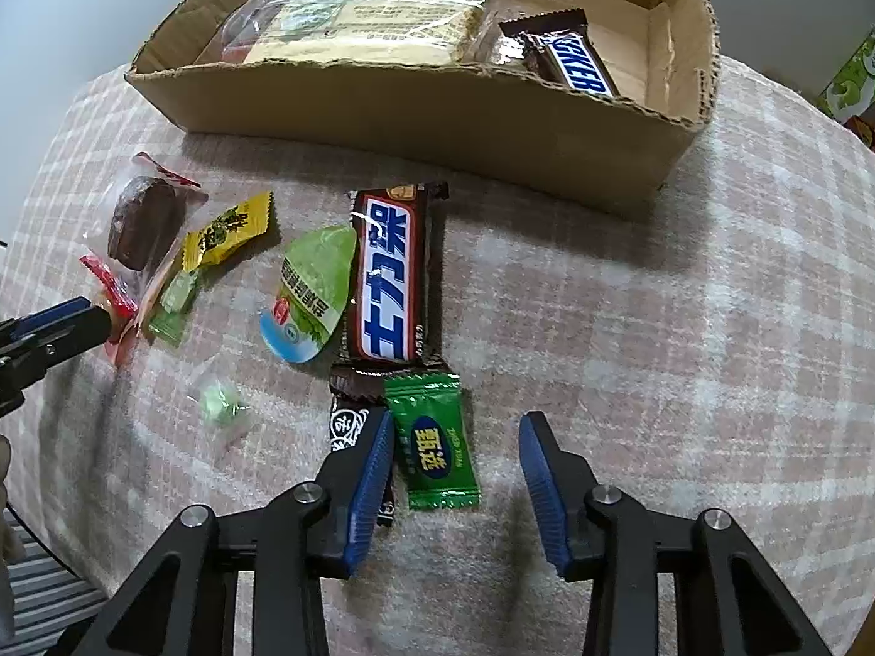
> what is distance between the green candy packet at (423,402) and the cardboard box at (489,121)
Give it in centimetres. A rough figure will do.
9 cm
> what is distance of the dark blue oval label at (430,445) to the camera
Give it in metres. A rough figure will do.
0.12 m
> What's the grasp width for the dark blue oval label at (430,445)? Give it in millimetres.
13 mm
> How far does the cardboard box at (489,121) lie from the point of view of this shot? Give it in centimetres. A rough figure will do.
10 cm
